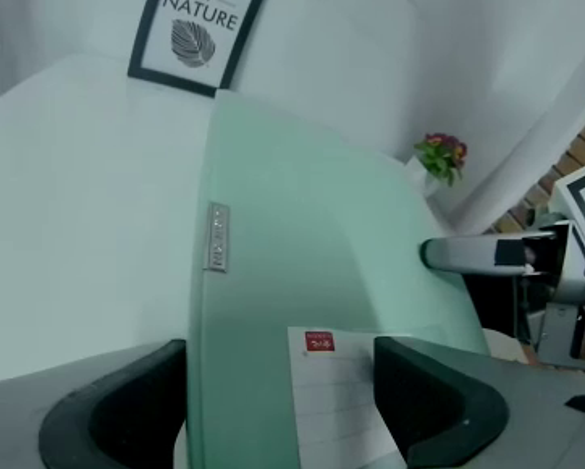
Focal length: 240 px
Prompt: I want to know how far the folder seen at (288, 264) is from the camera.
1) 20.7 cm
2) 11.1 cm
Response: 2

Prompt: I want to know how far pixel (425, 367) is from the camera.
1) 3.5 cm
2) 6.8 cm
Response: 2

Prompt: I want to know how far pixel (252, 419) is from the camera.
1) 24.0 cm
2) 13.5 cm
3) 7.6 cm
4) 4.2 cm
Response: 3

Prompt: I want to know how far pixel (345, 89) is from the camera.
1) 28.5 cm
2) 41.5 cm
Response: 2

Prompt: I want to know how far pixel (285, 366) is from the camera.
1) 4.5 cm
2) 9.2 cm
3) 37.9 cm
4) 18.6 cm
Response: 2

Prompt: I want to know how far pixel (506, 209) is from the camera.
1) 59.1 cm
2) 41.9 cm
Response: 1

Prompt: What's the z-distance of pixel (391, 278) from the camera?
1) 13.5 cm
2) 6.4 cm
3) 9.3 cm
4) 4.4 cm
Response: 1

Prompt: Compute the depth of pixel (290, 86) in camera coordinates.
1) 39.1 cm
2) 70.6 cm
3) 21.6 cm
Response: 1

